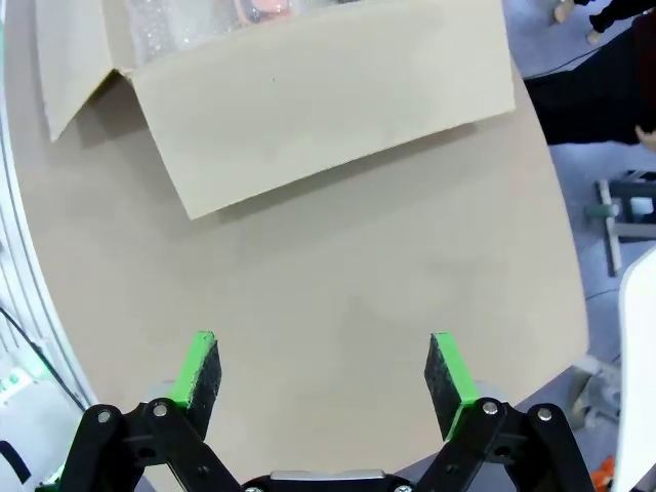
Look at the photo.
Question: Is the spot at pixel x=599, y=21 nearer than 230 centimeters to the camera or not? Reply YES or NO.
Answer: YES

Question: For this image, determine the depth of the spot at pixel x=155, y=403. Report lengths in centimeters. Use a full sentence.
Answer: Seen from the camera, the spot at pixel x=155, y=403 lies at a depth of 9.2 centimeters.

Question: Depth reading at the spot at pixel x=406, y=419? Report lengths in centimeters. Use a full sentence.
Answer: The spot at pixel x=406, y=419 lies at roughly 35.1 centimeters from the camera.

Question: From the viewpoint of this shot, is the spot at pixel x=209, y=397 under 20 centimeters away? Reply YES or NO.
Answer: YES

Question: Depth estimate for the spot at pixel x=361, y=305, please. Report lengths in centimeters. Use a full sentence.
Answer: As far as I can tell, the spot at pixel x=361, y=305 is 35.2 centimeters from the camera.

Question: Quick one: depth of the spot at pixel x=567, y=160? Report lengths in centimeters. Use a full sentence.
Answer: Seen from the camera, the spot at pixel x=567, y=160 lies at a depth of 118.4 centimeters.

